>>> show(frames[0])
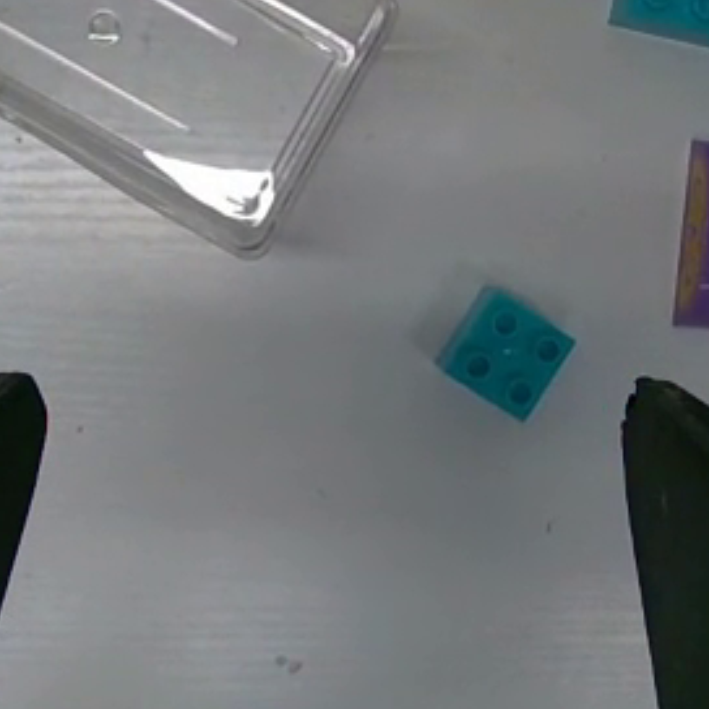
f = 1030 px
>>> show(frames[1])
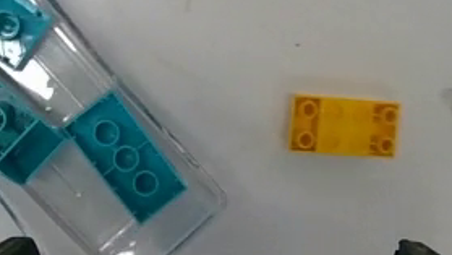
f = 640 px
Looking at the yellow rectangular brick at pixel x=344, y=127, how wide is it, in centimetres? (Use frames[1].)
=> 3.1 cm
